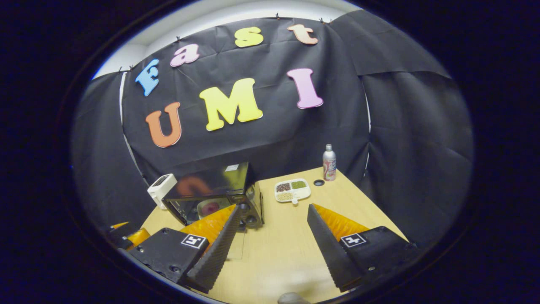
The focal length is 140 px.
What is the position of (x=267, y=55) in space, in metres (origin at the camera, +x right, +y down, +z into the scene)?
(-0.020, -0.710, 0.614)

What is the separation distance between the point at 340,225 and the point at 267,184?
0.640m

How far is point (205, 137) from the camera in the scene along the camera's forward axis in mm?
726

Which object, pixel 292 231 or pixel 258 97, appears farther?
pixel 258 97

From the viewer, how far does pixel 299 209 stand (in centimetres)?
47.4

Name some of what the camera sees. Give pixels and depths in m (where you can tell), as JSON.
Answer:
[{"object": "small dark cap", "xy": [318, 183], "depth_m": 0.609}, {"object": "plate", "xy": [209, 207]}, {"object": "oven", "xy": [219, 185], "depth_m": 0.399}, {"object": "bottle", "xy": [329, 162], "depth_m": 0.578}]

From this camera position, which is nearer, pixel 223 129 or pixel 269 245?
pixel 269 245

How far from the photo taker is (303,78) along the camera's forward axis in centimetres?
66.6

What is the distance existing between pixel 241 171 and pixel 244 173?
24 mm

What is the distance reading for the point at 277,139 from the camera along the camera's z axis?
2.510 ft

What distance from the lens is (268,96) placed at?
69.5 centimetres

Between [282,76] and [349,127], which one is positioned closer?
[282,76]

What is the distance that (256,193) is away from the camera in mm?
479

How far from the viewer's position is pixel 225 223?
0.347ft

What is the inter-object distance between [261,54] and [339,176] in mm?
936

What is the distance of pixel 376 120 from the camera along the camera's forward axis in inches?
25.43

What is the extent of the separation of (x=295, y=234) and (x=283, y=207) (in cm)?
15.4

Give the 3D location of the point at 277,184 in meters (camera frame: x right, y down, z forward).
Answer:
(0.035, 0.168, 0.661)
